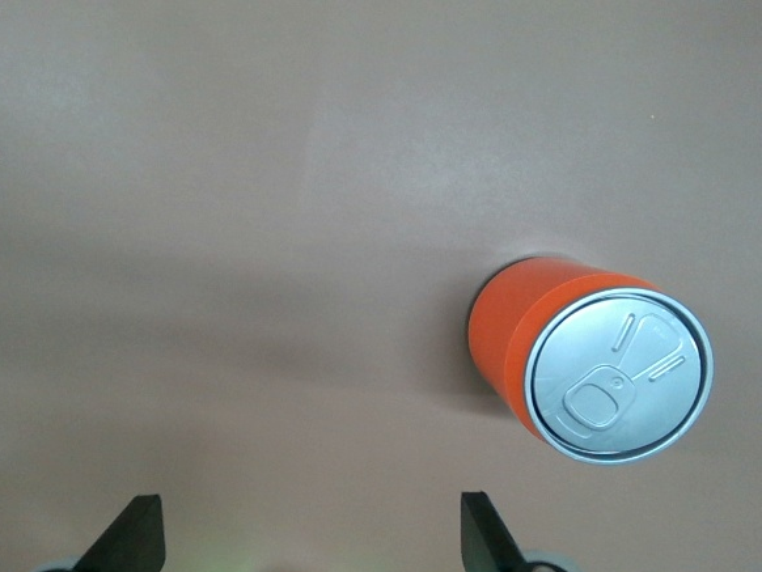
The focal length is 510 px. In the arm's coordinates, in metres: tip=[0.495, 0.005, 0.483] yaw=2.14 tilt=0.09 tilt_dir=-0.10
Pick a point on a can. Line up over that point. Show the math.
Can: at (597, 359)
Spot straight below the gripper: (354, 291)
Gap right in the picture ≈ 0.222 m
Gap up in the picture ≈ -0.034 m
Picture right, in the arm's axes = (cos(yaw), sin(yaw)) = (cos(2.14), sin(2.14)) = (-0.539, 0.842)
Picture up, in the arm's axes = (-sin(yaw), cos(yaw)) = (-0.842, -0.539)
Move = gap right × picture right + gap up × picture up = 0.222 × (-0.539, 0.842) + (-0.034) × (-0.842, -0.539) = (-0.091, 0.205) m
New position = tip + move = (0.495, 0.005) + (-0.091, 0.205) = (0.404, 0.210) m
Distance to move = √((-0.091)² + 0.205²) = 0.224 m
Lined up already (within 0.02 m)? 0.224 ≥ 0.02, so no
